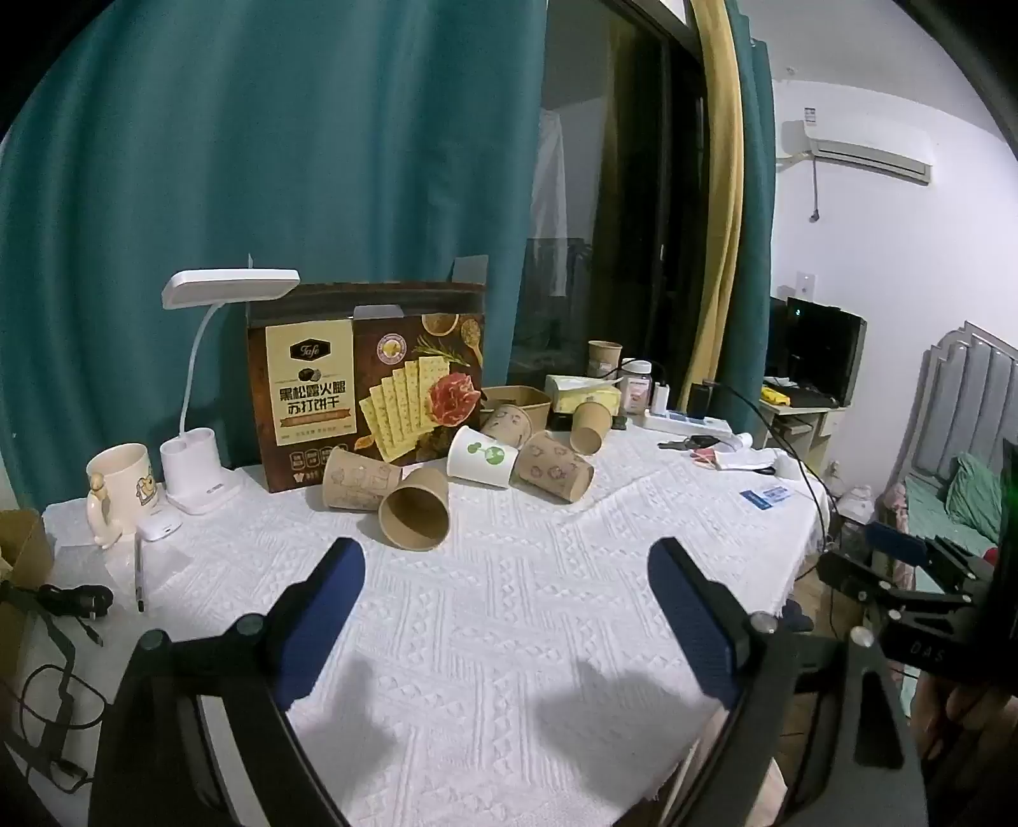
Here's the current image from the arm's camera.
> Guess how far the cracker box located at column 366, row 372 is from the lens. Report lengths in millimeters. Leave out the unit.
473
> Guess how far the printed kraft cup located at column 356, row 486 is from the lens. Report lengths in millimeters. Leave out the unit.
411
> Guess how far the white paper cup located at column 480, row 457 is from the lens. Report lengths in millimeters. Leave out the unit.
497
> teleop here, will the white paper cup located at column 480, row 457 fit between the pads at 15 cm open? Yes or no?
Yes.
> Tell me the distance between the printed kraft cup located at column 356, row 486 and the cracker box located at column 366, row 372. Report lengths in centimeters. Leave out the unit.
15.1
